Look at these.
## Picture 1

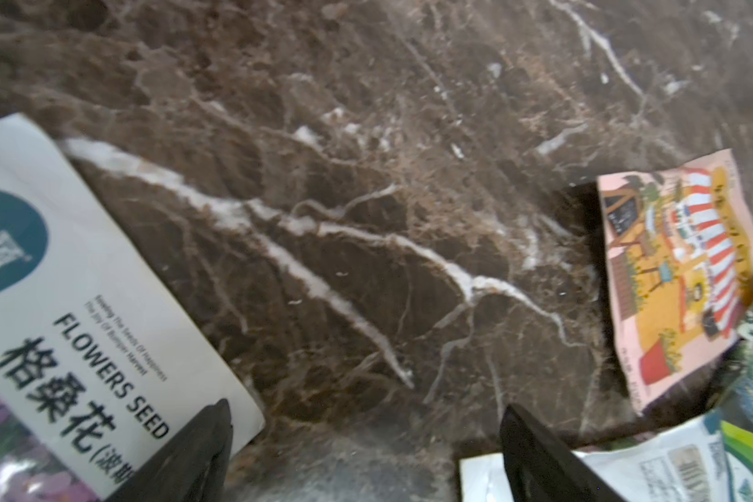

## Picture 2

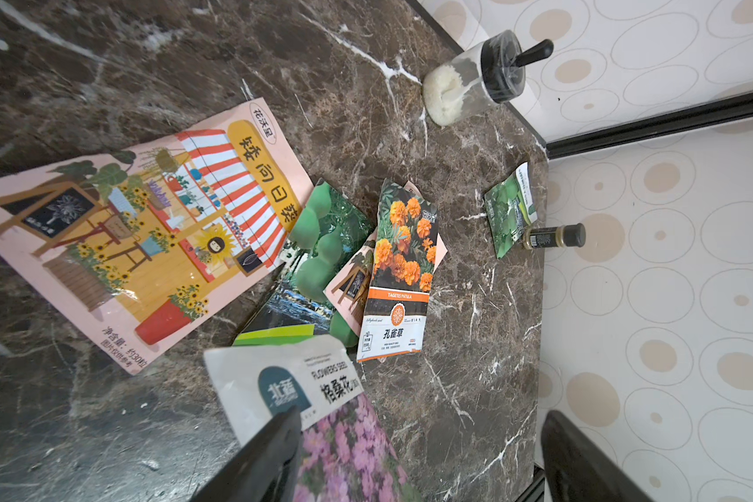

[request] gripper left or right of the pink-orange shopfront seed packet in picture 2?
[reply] Right.
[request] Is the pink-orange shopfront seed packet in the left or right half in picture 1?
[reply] Right.
